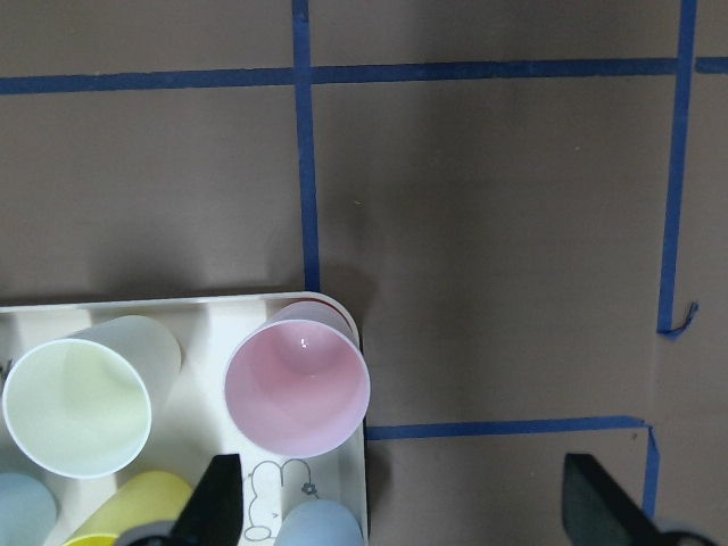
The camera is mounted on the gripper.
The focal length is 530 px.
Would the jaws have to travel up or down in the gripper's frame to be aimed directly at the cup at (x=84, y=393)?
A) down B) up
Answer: A
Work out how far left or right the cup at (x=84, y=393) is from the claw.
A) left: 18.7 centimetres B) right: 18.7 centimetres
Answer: A
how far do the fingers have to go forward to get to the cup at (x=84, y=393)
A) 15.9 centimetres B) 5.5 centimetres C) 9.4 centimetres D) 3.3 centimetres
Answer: A
